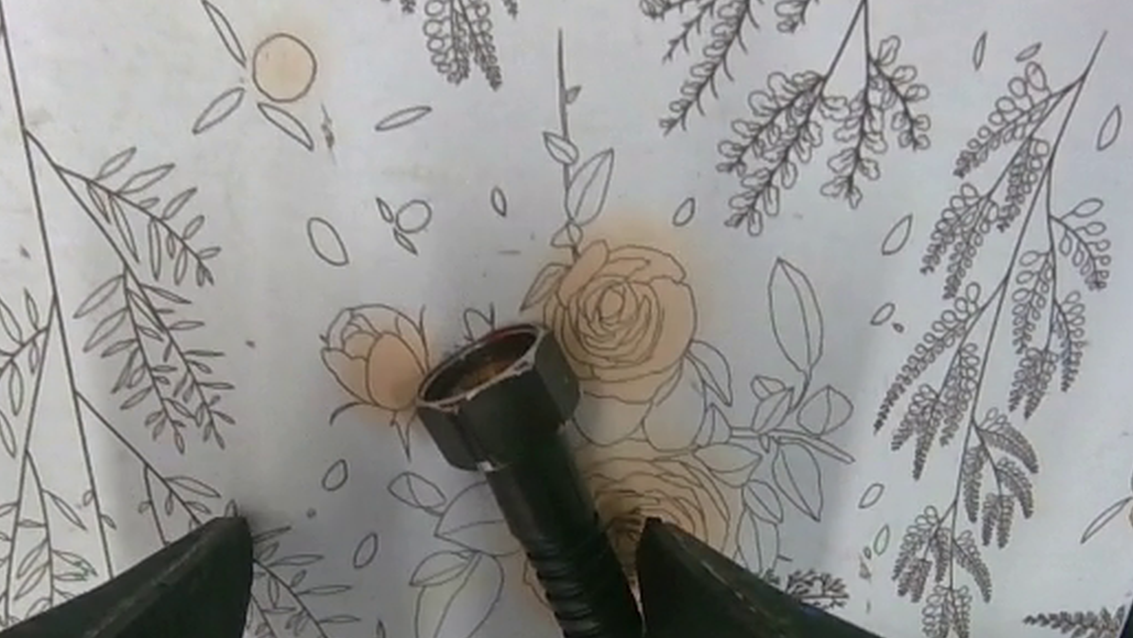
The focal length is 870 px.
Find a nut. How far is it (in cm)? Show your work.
Location: (504, 392)
Opposite edges: (432, 436), (566, 360)
Span in the image = √((566 − 432)² + (436 − 360)²) = 154 px
Physical span ≈ 2.4 cm
Distance from the camera = focal length × physical span ÷ span in the image = 870 × 2.4 ÷ 154 = 13.6 cm
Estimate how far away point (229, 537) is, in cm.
13.6
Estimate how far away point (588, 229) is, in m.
0.137
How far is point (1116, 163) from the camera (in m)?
0.140
